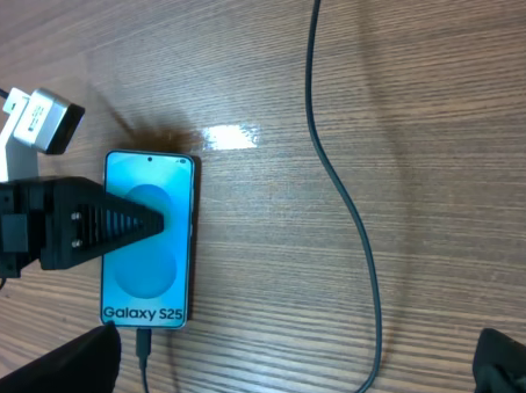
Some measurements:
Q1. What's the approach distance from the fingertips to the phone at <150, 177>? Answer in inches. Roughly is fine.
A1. Around 8 in forward.

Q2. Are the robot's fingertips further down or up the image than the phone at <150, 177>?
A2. In the image, the robot's fingertips appear further down.

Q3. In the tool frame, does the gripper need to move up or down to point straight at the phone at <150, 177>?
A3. It's down in the gripper's frame.

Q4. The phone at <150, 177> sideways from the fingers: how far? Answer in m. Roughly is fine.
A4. 0.12 m to the left or so.

